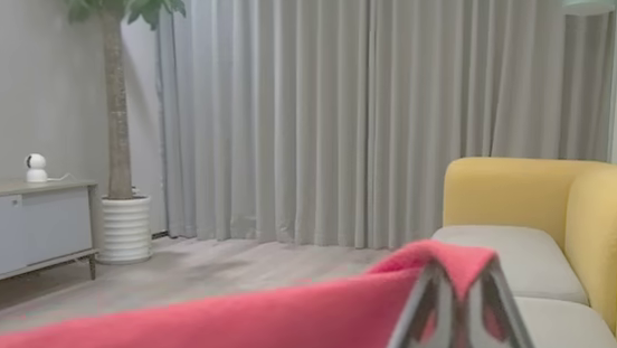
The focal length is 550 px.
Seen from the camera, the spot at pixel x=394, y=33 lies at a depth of 11.7 ft.
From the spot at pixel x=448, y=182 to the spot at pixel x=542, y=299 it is 4.7 ft.
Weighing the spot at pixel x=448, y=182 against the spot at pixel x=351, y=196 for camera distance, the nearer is the spot at pixel x=448, y=182.
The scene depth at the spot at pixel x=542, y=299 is 4.3 ft.
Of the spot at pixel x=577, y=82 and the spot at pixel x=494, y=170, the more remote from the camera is the spot at pixel x=577, y=82.
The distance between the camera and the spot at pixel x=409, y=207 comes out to 11.9 ft.
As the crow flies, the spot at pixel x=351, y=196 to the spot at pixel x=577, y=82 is 5.4 ft.
